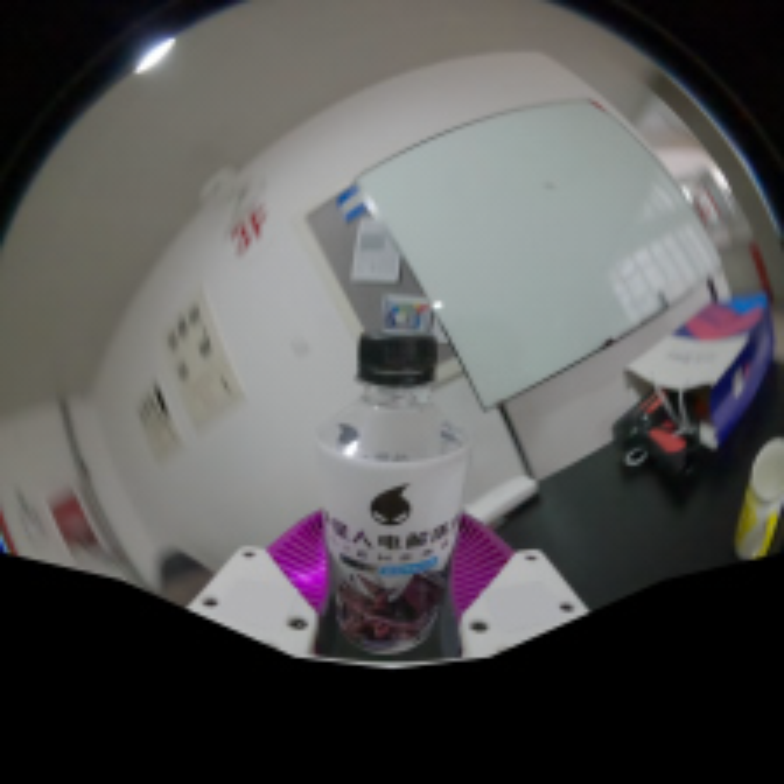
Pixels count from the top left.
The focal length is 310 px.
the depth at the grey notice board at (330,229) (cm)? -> 126cm
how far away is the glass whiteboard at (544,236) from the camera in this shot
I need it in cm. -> 73cm
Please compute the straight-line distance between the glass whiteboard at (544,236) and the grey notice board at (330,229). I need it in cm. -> 95cm
